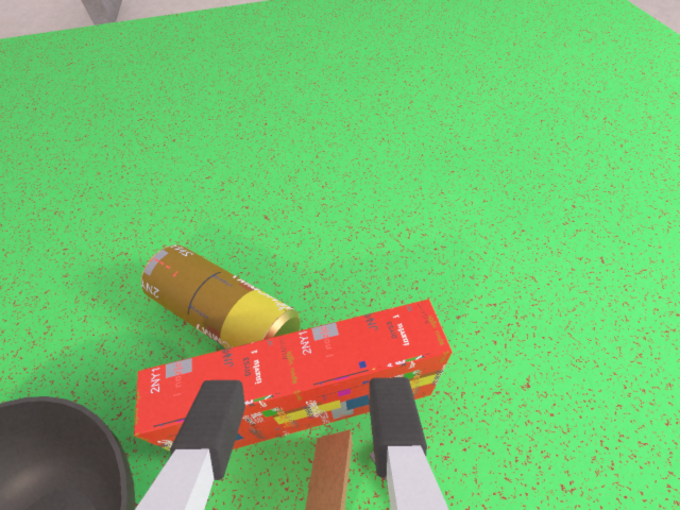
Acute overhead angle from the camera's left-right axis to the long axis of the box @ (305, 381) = 14 degrees
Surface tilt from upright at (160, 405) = 90 degrees
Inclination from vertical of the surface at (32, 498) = 79 degrees
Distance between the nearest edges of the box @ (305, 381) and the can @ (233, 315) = 0.8 cm
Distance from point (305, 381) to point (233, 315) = 9.7 cm
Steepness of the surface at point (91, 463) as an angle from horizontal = 40 degrees
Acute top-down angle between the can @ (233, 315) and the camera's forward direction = 54 degrees
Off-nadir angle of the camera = 36 degrees
